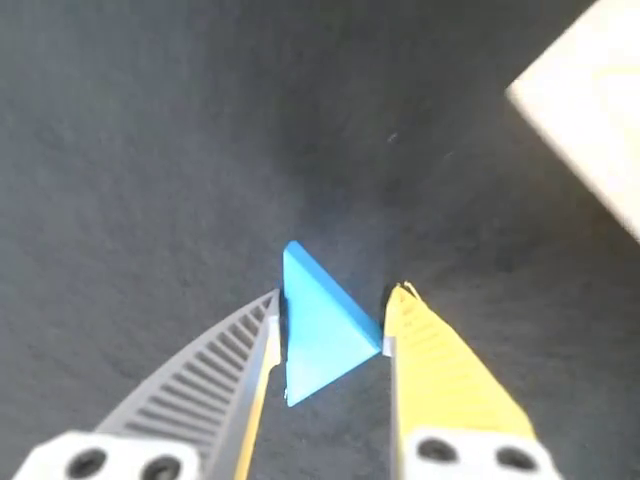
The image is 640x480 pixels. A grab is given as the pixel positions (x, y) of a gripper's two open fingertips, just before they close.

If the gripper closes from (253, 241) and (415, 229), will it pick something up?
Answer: No

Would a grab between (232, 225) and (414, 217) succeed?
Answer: No

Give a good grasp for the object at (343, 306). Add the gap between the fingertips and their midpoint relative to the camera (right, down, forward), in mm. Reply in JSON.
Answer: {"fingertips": [[258, 326], [406, 331]], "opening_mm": 53, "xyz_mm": [8, 34, 163]}

